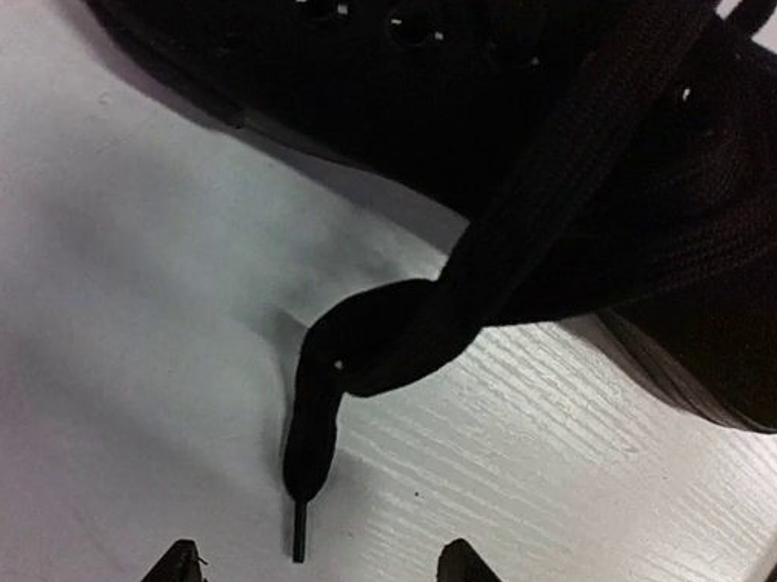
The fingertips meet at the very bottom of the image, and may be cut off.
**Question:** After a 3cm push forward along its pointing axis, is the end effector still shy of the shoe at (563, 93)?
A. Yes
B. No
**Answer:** B. No

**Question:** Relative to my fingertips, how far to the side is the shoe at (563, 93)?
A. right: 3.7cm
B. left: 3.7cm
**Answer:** A. right: 3.7cm

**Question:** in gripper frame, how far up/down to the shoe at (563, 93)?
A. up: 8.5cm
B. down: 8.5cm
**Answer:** A. up: 8.5cm

